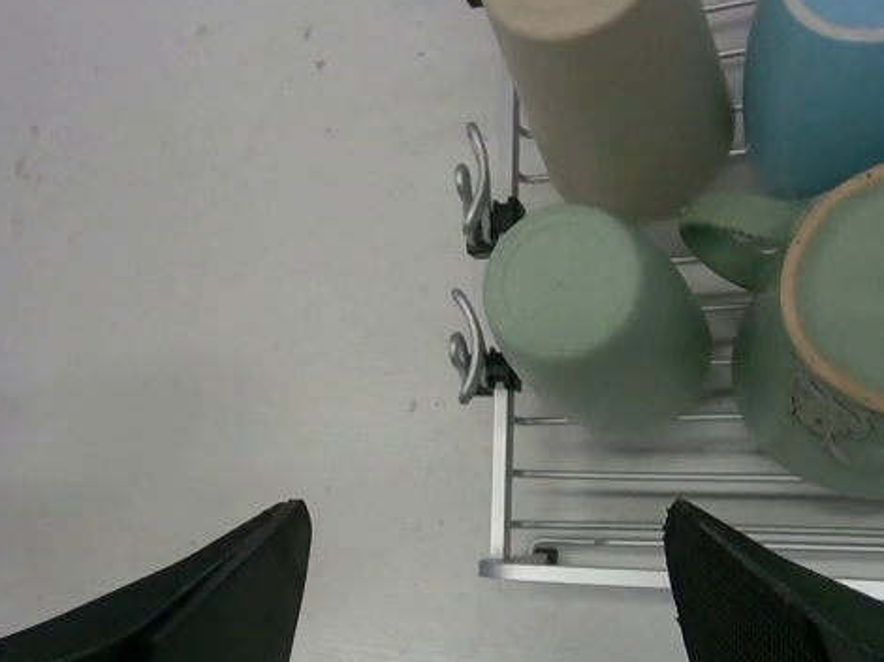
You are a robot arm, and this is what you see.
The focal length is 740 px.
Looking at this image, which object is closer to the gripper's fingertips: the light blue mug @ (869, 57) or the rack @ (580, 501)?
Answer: the light blue mug
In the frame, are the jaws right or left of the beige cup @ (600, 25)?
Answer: left
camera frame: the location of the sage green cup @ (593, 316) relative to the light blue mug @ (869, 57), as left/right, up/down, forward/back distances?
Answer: 3.1 inches to the left, then 2.9 inches down, then 0.4 inches forward
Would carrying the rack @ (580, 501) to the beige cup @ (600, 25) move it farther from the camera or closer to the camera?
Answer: closer
